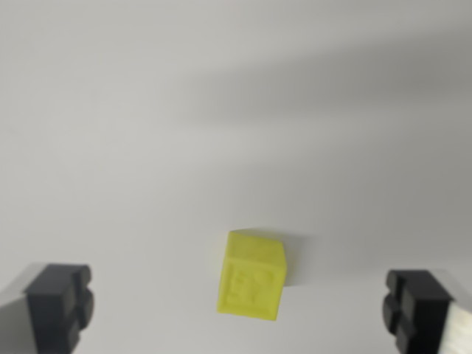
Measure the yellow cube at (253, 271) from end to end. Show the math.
True size ≈ 7.3 cm
Edges: (246, 316), (260, 237)
Size in the image = sqrt((260 - 246)^2 + (316 - 237)^2) = 80 px
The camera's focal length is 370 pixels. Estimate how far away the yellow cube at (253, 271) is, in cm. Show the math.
Depth = focal length * true size / size in the image = 370 * 7.3 / 80 = 33.8 cm
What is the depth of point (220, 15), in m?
0.322
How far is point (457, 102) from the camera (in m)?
0.336
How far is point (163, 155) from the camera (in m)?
0.353
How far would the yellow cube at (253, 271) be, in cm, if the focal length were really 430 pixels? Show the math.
Depth = focal length * true size / size in the image = 430 * 7.3 / 80 = 39.2 cm
